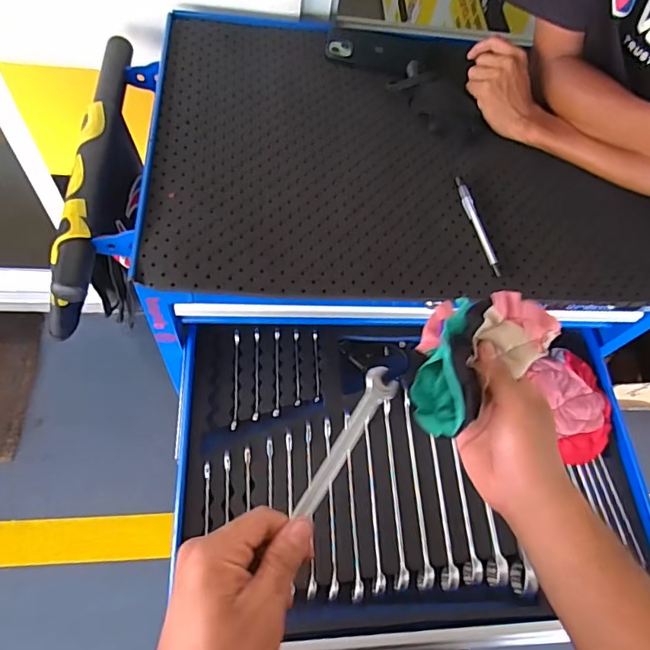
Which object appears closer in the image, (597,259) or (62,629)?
(597,259)

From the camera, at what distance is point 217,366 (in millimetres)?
650

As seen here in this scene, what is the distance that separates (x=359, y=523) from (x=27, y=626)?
3.431 ft

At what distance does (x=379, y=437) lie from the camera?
624mm

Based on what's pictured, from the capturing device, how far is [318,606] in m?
0.542

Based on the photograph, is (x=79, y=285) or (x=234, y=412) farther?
(x=234, y=412)

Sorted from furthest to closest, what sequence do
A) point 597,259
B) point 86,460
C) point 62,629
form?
point 86,460 > point 62,629 > point 597,259

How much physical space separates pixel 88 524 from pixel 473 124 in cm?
130.8

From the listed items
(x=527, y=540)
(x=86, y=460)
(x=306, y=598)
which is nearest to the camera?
(x=527, y=540)

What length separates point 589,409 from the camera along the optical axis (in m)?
0.674

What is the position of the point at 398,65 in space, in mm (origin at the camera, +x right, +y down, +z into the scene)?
(109, -385, 728)

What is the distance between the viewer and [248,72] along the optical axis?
698 mm

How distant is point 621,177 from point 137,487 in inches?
51.79

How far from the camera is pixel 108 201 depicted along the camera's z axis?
62.3cm

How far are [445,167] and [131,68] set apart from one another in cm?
48.4

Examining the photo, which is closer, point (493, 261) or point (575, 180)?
point (493, 261)

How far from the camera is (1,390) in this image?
54.61 inches

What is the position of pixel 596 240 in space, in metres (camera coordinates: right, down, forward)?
(0.350, -0.109, 0.633)

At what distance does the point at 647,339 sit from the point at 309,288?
1.542m

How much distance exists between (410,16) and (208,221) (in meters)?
1.924

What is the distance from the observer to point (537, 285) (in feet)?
1.896

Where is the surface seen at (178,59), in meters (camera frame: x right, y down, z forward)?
(-0.206, -0.373, 0.690)

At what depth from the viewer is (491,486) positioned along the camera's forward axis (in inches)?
15.39
